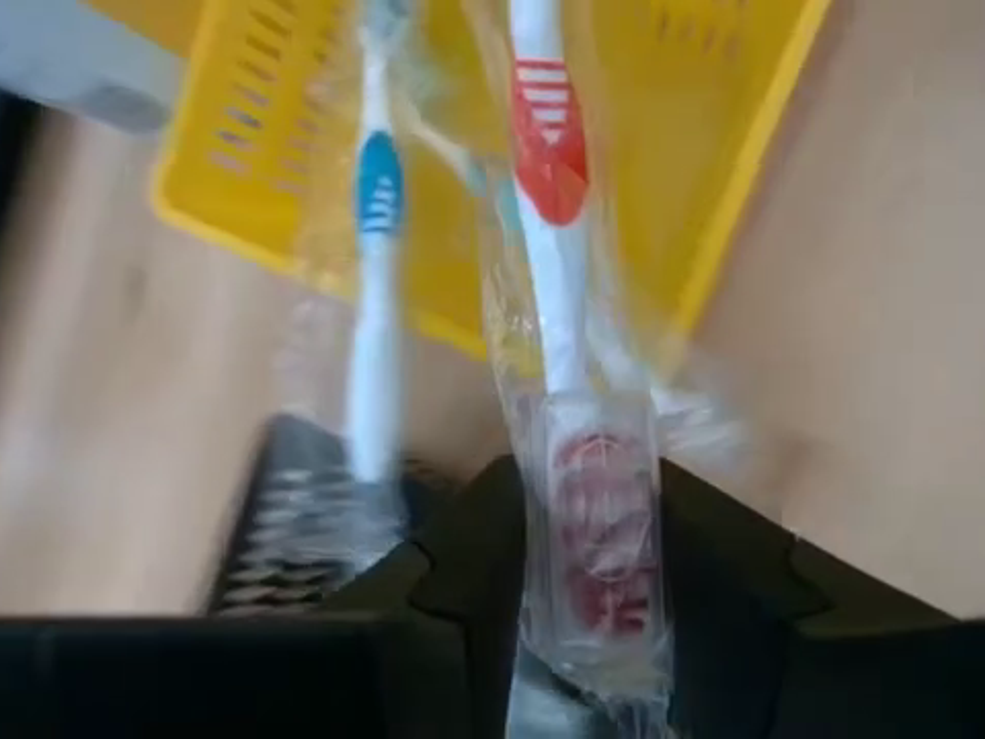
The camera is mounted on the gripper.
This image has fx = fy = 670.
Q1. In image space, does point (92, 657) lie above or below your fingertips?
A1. below

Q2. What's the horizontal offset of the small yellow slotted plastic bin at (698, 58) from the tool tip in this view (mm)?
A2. right 40 mm

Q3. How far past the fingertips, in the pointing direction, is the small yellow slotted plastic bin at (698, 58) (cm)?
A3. approx. 11.4 cm

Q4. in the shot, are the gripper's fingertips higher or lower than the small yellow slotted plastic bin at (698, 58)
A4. lower

